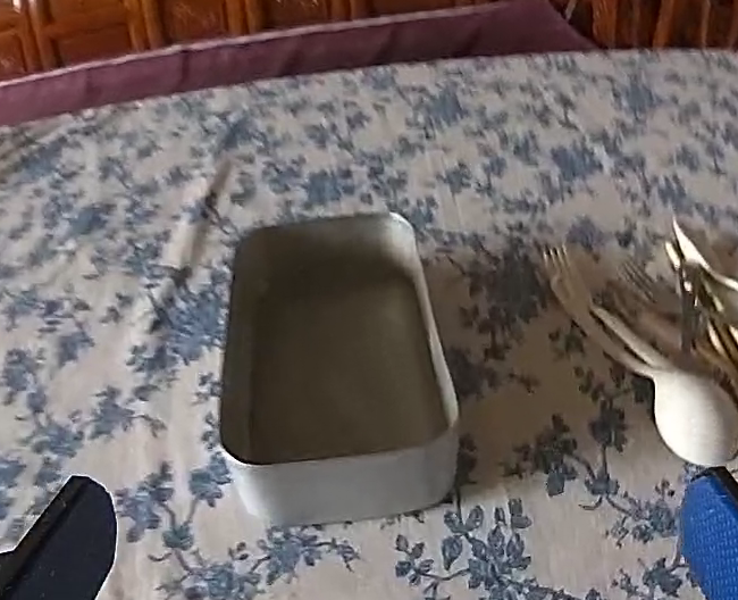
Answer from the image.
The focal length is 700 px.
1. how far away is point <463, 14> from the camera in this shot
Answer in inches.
53.0 in.
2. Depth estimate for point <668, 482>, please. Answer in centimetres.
35.4 cm.
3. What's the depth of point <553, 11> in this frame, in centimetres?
131.3 cm.
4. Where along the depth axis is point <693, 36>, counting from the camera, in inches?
41.7 in.
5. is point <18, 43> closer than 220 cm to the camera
Yes.
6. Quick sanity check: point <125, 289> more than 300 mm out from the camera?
Yes.
